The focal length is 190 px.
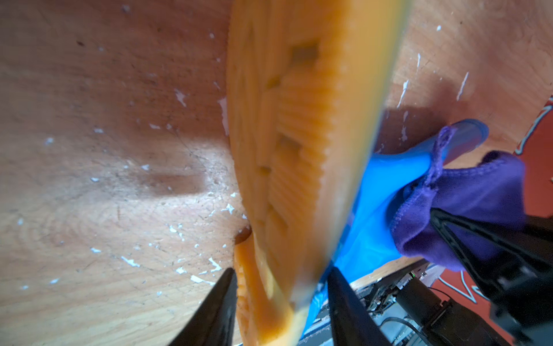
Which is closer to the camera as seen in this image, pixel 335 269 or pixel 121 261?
pixel 335 269

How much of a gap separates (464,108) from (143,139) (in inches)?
12.74

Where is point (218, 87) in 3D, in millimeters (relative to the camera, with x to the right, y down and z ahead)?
(-31, -38, 98)

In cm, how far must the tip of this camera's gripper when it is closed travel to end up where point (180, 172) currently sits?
7.3

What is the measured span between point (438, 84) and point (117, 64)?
0.245 m

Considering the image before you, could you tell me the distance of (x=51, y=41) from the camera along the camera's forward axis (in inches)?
2.66

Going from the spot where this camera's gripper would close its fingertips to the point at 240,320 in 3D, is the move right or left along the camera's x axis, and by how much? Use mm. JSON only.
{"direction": "left", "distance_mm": 24}

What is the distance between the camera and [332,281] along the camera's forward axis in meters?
0.077

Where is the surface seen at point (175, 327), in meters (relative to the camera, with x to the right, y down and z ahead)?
(-0.084, 0.121, 0.155)

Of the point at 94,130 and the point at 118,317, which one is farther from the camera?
the point at 118,317

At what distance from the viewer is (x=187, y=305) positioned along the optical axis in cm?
15.1

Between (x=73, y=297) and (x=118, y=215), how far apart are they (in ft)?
0.177

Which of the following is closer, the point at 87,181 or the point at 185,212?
the point at 87,181

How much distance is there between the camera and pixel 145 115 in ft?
0.291

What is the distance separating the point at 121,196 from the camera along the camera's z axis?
0.323ft

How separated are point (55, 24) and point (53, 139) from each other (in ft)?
0.131

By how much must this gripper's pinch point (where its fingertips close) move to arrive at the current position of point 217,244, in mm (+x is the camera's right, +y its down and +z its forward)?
(-45, 2, 45)

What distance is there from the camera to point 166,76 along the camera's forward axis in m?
0.086

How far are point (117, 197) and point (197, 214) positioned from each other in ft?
0.136

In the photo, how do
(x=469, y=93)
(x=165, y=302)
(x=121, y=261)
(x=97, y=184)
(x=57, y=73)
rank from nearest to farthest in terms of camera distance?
(x=57, y=73)
(x=97, y=184)
(x=121, y=261)
(x=165, y=302)
(x=469, y=93)

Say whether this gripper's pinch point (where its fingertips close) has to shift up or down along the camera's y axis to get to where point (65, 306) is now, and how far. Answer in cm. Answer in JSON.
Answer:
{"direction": "down", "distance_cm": 2.2}

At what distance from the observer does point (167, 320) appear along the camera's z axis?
14.8 centimetres

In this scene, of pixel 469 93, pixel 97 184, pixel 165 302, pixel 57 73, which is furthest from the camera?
pixel 469 93

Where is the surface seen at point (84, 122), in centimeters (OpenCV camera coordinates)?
(-8.1, -1.7, 8.0)

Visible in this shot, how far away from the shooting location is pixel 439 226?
190mm

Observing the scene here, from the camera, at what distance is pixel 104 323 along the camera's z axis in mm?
124

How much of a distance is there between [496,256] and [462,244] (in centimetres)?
2.2
